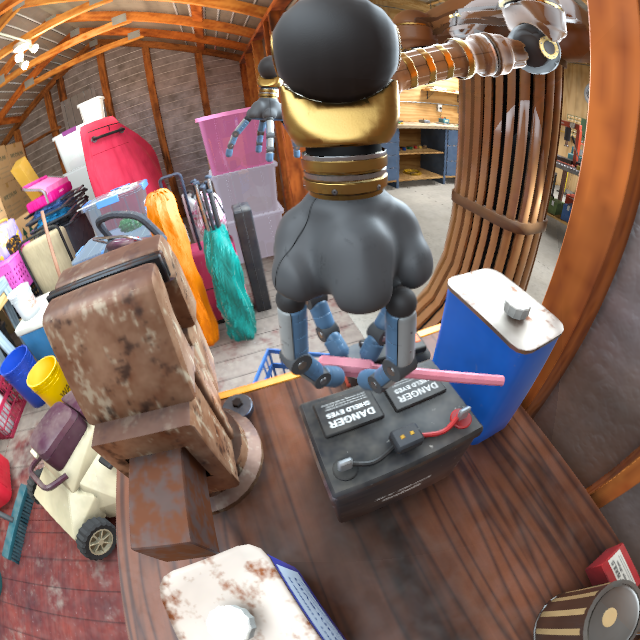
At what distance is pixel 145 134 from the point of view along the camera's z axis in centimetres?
292.6

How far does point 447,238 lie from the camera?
3.660ft

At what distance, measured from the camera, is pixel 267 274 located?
2.306 meters

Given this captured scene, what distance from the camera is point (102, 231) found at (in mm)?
1155

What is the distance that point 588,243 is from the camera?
305mm

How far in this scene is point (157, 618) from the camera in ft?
0.831

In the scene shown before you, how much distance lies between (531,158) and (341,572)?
40.39 inches

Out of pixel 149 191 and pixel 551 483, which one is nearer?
pixel 551 483

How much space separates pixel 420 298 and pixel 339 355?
103.3 centimetres

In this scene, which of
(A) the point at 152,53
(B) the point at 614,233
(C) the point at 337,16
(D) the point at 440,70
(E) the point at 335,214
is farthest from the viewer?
(A) the point at 152,53

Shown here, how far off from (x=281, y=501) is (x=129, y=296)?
364 millimetres

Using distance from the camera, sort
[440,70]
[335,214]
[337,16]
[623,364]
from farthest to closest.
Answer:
1. [440,70]
2. [623,364]
3. [335,214]
4. [337,16]

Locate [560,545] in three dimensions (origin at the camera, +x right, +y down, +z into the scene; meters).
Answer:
(0.371, 0.348, 0.280)

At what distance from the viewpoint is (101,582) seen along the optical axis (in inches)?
27.19

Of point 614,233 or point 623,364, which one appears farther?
point 623,364

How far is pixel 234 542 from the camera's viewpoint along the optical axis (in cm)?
36.5

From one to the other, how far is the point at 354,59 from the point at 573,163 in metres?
3.506

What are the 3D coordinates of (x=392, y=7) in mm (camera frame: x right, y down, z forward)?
(996, -4292, 2591)

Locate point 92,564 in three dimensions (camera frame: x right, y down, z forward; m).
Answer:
(-0.952, 1.023, 0.744)

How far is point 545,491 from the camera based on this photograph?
358mm

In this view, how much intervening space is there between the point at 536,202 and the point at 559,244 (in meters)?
2.535

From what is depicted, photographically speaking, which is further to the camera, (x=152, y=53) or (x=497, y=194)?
(x=152, y=53)

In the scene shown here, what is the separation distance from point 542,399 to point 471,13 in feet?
3.145
